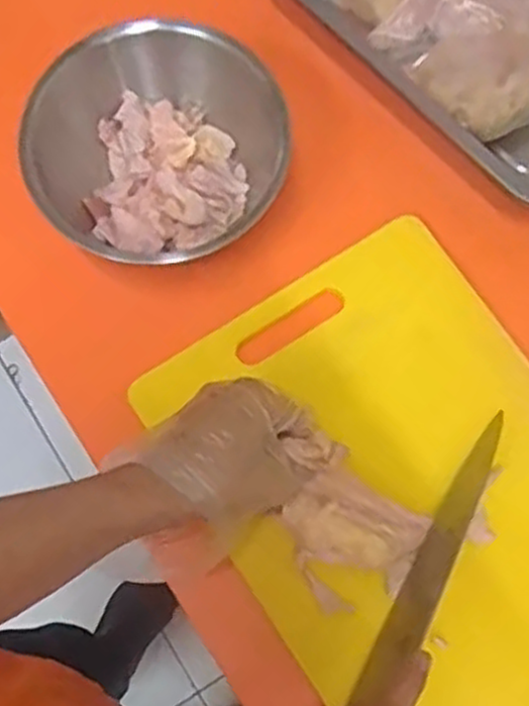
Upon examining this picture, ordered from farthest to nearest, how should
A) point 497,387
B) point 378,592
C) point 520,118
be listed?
point 520,118 → point 497,387 → point 378,592

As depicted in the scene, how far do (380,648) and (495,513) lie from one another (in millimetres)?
128

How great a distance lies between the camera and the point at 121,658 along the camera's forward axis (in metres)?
1.215

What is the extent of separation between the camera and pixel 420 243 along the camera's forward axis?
55.8 centimetres

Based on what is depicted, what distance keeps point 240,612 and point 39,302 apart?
316 mm

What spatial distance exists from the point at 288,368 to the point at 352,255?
0.308 ft

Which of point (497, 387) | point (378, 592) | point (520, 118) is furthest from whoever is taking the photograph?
point (520, 118)

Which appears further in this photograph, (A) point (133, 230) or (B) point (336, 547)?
(A) point (133, 230)

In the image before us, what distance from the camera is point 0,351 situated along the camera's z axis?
1.501m

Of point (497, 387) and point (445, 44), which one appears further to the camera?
point (445, 44)

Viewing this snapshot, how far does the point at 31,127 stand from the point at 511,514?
418 mm

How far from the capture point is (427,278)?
0.553m

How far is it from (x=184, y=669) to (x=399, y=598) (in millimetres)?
910

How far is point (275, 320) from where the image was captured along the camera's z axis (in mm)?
555

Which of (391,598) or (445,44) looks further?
(445,44)

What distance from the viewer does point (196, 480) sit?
0.405 metres

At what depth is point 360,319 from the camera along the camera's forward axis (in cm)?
55.3

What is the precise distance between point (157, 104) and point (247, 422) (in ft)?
0.898

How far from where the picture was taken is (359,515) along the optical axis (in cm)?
48.2

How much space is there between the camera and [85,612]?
1234 millimetres

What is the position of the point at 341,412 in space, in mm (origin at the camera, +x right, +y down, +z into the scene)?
(54, 44, 534)

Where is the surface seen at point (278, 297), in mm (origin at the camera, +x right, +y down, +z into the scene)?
(10, -36, 556)

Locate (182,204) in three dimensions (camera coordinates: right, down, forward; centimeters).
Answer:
(-5.8, -10.0, 56.3)
